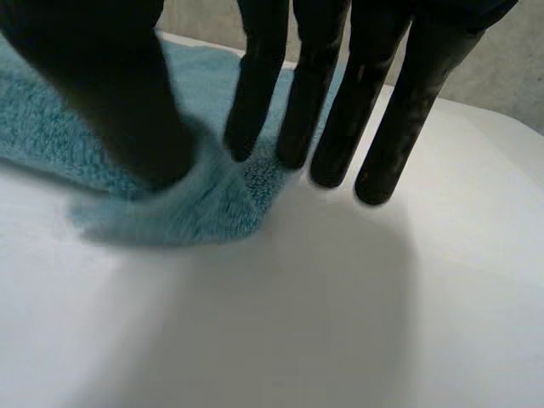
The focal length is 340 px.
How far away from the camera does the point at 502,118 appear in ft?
1.75

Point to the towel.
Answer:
(51, 137)

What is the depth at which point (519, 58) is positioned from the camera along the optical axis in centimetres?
55.5

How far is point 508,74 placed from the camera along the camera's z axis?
569 mm

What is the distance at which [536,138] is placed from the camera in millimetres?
439

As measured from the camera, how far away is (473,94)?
0.60m

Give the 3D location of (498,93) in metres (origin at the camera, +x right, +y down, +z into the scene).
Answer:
(0.405, -0.191, 0.585)

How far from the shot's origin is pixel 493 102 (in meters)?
0.59

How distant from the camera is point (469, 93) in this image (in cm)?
59.6

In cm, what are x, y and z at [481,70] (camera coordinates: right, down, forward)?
(36.9, -22.6, 57.6)

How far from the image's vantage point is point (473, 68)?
1.892ft
